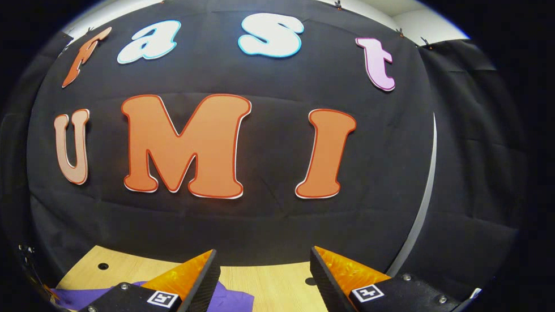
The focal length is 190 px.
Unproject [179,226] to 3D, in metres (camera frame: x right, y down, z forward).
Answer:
(-0.302, 0.244, 0.465)

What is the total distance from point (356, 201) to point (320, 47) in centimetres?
59.0

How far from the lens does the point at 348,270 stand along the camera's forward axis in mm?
91

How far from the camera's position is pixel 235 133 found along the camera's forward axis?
1.438ft

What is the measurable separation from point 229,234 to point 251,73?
1.772ft

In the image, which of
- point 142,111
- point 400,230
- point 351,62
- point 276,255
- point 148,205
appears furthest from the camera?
point 400,230

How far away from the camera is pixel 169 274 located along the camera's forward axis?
0.08 metres

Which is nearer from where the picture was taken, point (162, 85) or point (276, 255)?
point (162, 85)

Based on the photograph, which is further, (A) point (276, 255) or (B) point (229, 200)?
(A) point (276, 255)

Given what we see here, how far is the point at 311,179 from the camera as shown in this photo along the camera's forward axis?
52.8 centimetres

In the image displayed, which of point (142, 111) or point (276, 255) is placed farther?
point (276, 255)

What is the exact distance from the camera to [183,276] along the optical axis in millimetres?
79

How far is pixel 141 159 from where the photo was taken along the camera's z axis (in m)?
0.39

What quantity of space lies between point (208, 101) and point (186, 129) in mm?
98

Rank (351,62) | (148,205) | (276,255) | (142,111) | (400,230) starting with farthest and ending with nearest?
(400,230), (276,255), (351,62), (148,205), (142,111)

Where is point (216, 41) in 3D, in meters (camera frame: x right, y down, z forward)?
(-0.152, -0.364, 0.387)

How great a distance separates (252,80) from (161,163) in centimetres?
33.9

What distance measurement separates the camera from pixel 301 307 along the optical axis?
0.38 metres

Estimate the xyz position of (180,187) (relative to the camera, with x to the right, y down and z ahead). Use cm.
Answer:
(-25.9, 9.1, 43.5)

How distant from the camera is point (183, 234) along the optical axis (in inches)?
18.71

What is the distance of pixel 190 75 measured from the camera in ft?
1.27

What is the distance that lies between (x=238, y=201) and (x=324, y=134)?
327 millimetres

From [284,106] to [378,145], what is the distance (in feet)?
1.18
